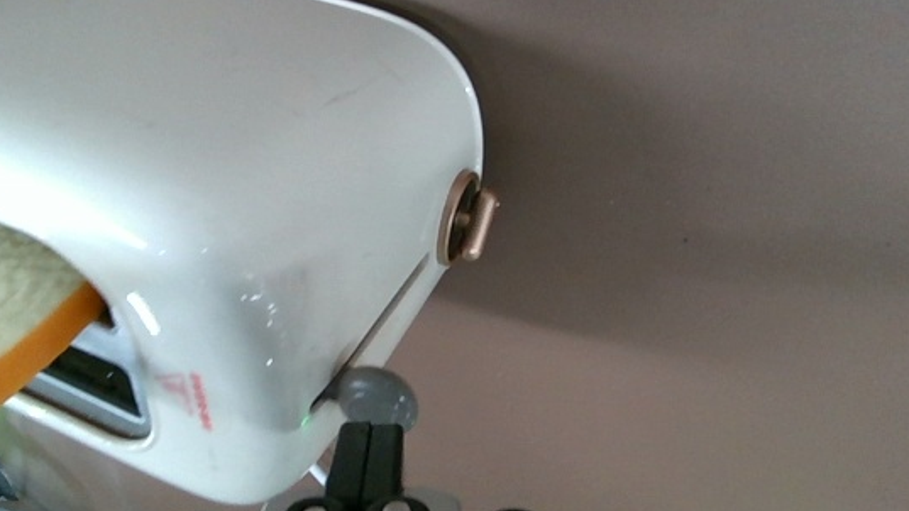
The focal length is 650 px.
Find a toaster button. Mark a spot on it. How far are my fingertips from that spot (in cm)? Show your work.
Where the fingertips would meet: pixel (377, 445), depth ≈ 15.5 cm
Toaster button: pixel (376, 400), depth ≈ 18.1 cm
Forward = object depth - fingertip depth = 18.1 - 15.5 = 2.6 cm
Right of the fingertips ≈ -0.2 cm
Down from the fingertips ≈ -0.4 cm
Distance = √(forward² + right² + down²) = √(2.6² + (-0.2)² + (-0.4)²) = 2.6 cm
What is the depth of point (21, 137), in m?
0.168
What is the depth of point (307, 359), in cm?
17.5
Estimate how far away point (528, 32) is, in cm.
25.5
